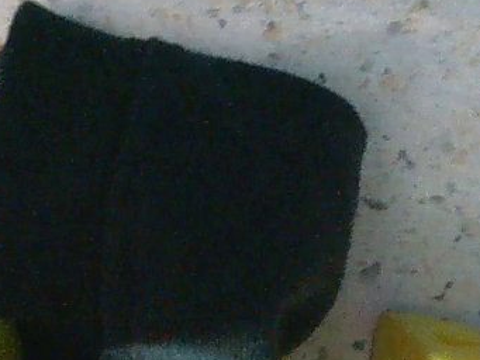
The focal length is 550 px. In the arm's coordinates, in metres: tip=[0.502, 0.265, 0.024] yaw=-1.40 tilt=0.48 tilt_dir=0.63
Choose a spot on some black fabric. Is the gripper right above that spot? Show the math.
Black fabric: at (144, 200)
Going straight down, the gripper lands at: (196, 340)
Gap right in the image ≈ -0.005 m
Gap up in the image ≈ 0.026 m
Image right, in the arm's axes = (cos(yaw), sin(yaw)) = (cos(-1.40), sin(-1.40)) = (0.170, -0.985)
Image up, in the arm's axes = (-sin(yaw), cos(yaw)) = (0.985, 0.170)
Move = gap right * image right + gap up * image up = -0.005 * (0.170, -0.985) + 0.026 * (0.985, 0.170) = (0.025, 0.009) m
Target = tip + move = (0.502, 0.265) + (0.025, 0.009) = (0.527, 0.274) m
Distance to move = sqrt(0.025^2 + 0.009^2) = 0.027 m
Lined up (within 0.02 m)? 0.027 >= 0.02, so no
